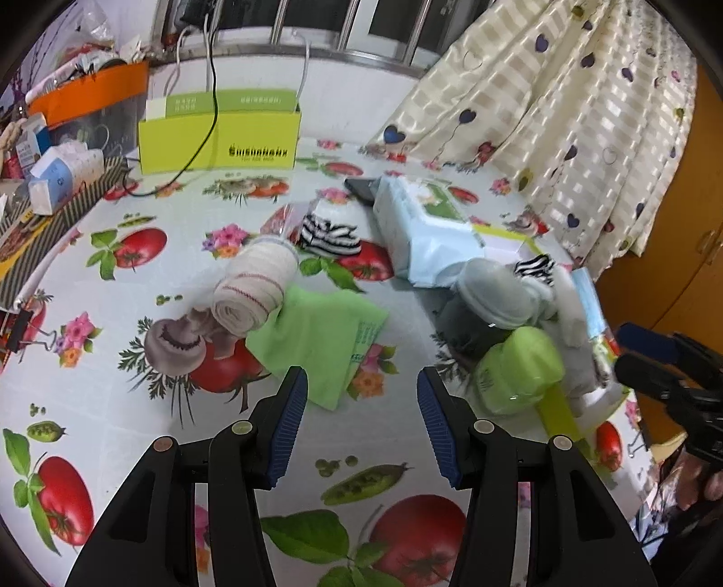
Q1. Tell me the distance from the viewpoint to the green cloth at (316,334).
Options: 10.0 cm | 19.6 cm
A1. 19.6 cm

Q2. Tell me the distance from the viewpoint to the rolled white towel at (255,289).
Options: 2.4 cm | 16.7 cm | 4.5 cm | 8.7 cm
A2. 16.7 cm

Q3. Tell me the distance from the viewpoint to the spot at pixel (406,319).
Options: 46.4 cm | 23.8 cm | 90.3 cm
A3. 23.8 cm

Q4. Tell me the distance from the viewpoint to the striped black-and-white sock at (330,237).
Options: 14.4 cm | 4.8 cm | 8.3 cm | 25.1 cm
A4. 25.1 cm

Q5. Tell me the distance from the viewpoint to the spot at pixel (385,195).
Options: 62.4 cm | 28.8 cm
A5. 28.8 cm

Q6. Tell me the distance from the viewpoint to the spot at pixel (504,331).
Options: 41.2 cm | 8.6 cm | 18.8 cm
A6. 18.8 cm

